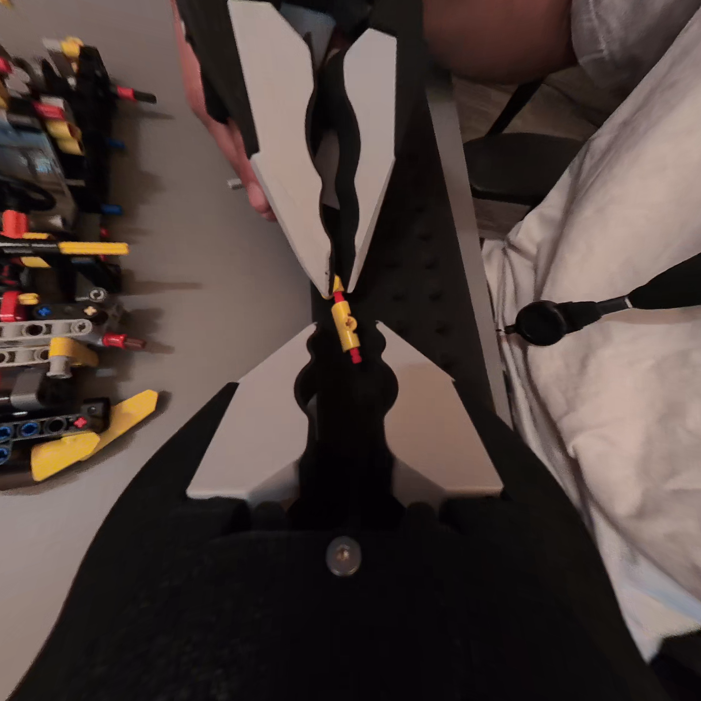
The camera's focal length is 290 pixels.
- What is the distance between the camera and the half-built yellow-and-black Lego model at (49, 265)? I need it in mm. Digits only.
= 127
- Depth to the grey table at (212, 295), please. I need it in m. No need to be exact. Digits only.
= 0.17
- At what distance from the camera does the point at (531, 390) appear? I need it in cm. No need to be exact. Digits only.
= 23
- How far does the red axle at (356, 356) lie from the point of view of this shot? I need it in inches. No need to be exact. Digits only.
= 6
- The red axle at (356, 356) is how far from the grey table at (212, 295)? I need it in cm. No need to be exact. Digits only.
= 9
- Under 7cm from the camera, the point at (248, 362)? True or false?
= false
